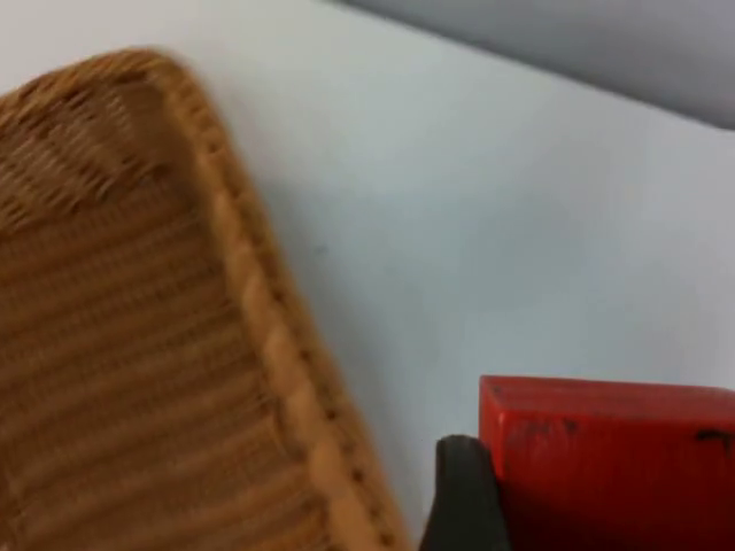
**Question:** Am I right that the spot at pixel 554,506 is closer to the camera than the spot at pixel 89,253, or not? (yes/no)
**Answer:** yes

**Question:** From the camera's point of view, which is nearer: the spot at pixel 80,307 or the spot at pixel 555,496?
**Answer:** the spot at pixel 555,496

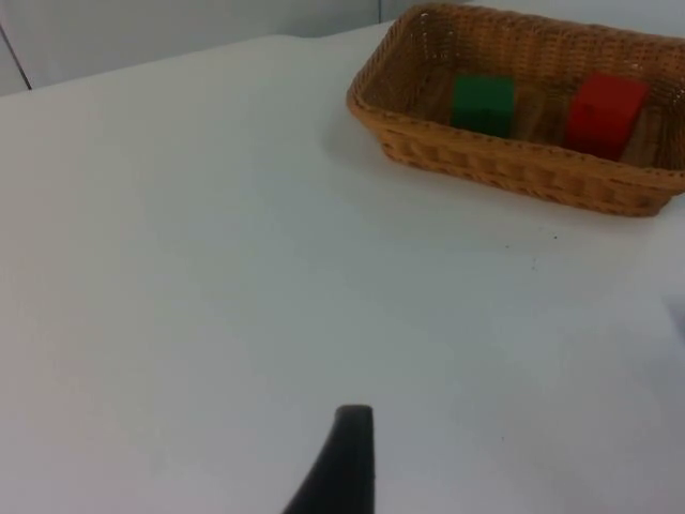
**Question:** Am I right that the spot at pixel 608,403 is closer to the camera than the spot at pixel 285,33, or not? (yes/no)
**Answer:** yes

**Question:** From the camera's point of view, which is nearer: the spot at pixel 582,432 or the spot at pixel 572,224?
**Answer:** the spot at pixel 582,432

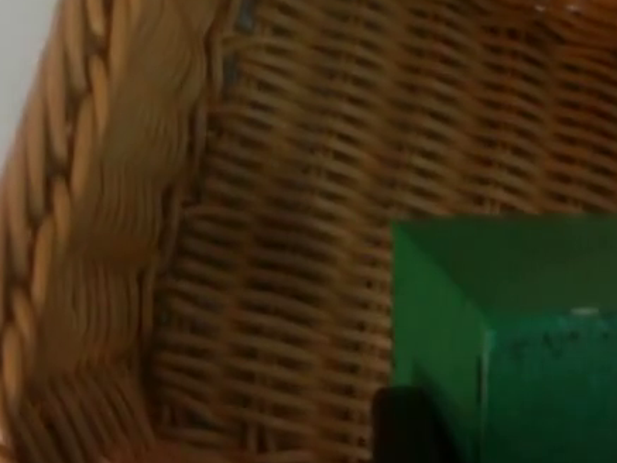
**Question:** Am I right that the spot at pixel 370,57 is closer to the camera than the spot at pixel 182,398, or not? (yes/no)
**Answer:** no

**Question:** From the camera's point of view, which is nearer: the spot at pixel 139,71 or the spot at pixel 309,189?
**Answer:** the spot at pixel 139,71

